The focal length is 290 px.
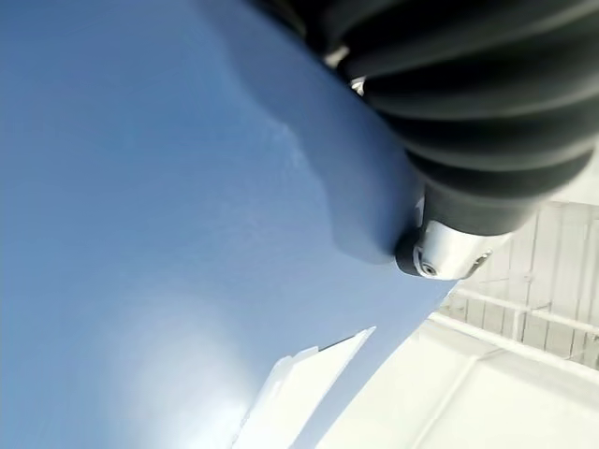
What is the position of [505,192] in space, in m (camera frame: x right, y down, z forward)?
(0.045, -0.011, 0.065)

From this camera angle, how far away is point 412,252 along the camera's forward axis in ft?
0.368

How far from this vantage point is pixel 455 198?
77 mm

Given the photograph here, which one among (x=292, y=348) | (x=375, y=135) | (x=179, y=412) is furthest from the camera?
(x=292, y=348)

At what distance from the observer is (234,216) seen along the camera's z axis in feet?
0.231

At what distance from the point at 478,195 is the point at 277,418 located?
14.4 centimetres

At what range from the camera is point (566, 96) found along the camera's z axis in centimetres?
4.3

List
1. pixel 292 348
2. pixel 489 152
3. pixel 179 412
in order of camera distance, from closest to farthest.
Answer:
1. pixel 489 152
2. pixel 179 412
3. pixel 292 348

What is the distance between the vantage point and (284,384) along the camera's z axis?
0.452 feet

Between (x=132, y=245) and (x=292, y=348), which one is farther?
(x=292, y=348)

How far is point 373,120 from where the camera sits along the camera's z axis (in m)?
0.076

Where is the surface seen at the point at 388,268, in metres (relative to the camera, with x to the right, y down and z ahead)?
(0.038, 0.014, 0.133)

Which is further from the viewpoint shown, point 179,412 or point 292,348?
point 292,348

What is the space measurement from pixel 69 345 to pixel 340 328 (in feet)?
0.341

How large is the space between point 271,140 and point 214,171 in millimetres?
14

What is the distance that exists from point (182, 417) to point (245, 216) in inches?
3.19

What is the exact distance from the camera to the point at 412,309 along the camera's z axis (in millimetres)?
168

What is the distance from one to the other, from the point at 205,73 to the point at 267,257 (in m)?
0.048

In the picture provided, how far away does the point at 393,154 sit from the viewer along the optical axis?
0.086 metres

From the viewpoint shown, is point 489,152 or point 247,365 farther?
point 247,365

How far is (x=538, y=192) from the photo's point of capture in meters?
0.065

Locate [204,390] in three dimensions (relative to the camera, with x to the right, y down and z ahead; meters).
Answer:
(-0.036, 0.054, 0.103)
